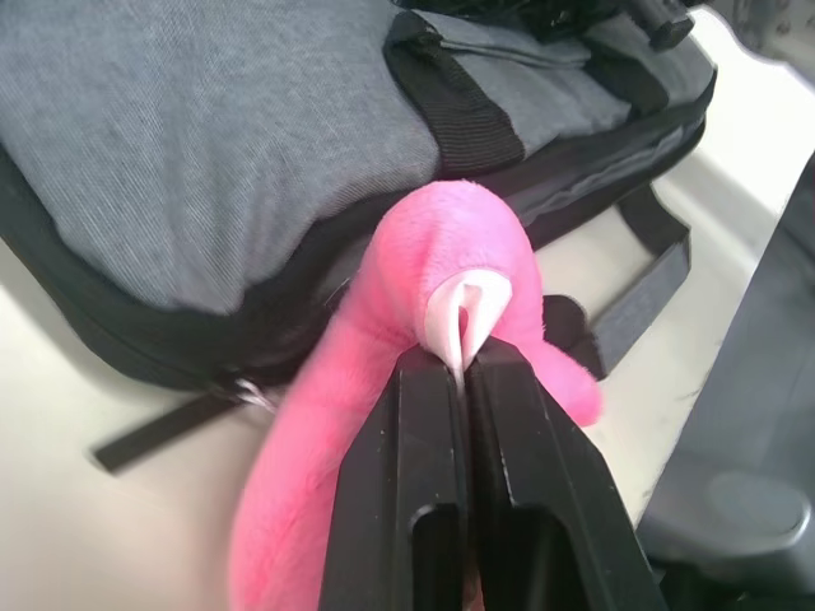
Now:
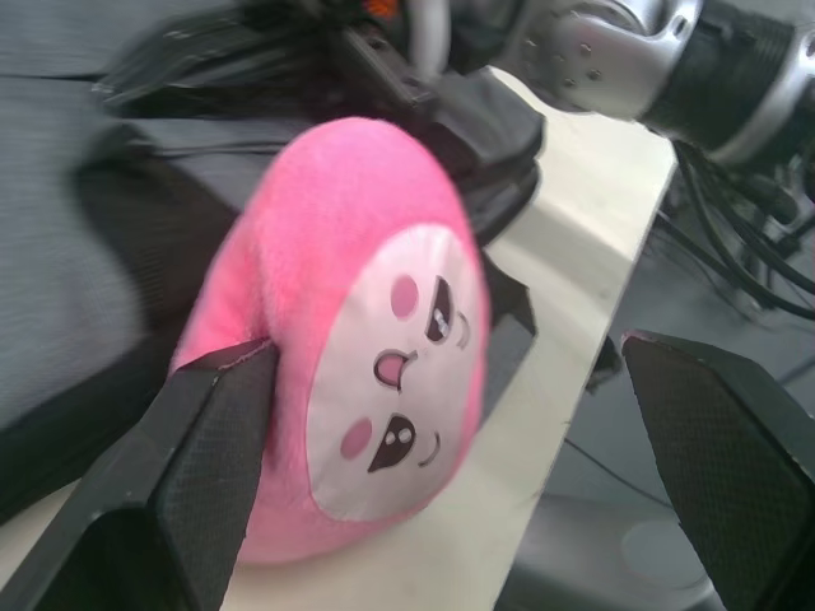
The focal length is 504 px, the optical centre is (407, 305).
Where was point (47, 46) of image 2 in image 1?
out of view
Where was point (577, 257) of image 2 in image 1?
[728, 206]
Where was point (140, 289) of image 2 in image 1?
[442, 149]
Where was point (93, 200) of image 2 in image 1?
[399, 73]
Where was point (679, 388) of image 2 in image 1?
on the gripper
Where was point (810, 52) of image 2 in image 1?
out of view
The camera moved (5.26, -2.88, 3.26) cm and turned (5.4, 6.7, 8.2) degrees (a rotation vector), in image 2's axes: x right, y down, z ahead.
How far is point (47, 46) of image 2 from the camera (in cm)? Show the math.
Match in image 1: out of view, so can't triangulate
Depth ≈ 16.9 cm
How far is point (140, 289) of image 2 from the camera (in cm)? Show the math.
Match in image 1: (442, 149)
Lens distortion: small
Corrected for the turn = (442, 149) rotated by (-5.4, -6.7, -8.2) degrees = (364, 200)
Shift in x = 364 - 140 = 224 px
Pixels from centre = 364 - 407 = -43 px
Depth = (focal length × move right - pixels from centre × move ahead) / shift = (504 × 5.26 - (-43) × 3.26) / 224 = (2651.04 - (-140.18)) / 224 = 2791.22 / 224 = 12.5 cm
